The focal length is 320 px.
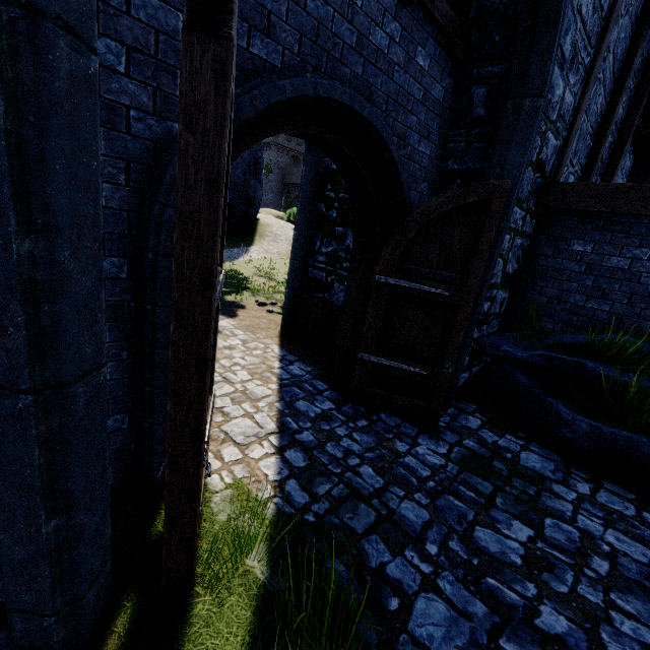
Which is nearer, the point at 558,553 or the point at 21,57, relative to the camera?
the point at 21,57

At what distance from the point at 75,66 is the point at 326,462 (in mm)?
3826

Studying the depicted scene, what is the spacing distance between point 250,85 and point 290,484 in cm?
367

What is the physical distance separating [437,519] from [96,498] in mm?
3043

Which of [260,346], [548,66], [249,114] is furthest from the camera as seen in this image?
[260,346]

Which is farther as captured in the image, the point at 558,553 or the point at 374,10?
the point at 374,10

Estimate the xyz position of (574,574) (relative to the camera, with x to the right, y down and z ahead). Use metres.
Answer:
(2.18, 2.18, 2.84)

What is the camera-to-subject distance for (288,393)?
5242 mm

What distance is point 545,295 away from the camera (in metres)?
6.35

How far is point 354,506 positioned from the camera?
3316 mm

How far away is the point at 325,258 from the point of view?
7.07 metres

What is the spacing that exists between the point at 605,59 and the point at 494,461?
7.40m

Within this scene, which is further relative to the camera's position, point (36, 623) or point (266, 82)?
point (266, 82)

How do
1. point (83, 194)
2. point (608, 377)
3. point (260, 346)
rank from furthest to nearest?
1. point (260, 346)
2. point (608, 377)
3. point (83, 194)

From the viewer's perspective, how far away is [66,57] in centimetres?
115

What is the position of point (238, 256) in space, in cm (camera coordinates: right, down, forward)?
(-532, -420, 1992)

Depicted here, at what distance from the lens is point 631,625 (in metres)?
2.43

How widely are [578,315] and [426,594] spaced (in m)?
5.68

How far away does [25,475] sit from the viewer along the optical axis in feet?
4.81

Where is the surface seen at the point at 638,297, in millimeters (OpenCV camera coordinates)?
(5246, -468, 5441)

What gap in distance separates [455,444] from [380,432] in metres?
1.06

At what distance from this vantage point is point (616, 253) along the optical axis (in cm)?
558

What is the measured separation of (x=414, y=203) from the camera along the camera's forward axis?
4930mm
